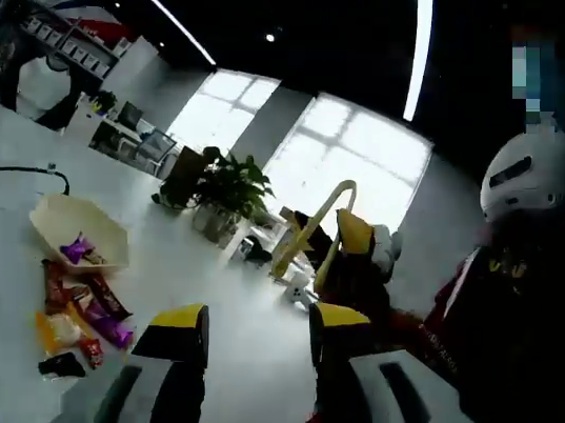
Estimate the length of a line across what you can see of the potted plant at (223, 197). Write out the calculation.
True span ≈ 31.1 cm
Edge pixels: (195, 191), (264, 208)
Span in the image = √((264 − 195)² + (208 − 191)²) = 71 px
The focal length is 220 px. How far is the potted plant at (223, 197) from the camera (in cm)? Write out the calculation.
Depth = focal length × true span / span in the image = 220 × 31.1 / 71 = 96.4 cm
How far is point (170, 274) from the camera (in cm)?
43.9
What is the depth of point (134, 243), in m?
0.439
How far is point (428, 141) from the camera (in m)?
2.009
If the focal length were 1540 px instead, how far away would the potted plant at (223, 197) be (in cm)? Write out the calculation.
Depth = focal length × true span / span in the image = 1540 × 31.1 / 71 = 674.6 cm
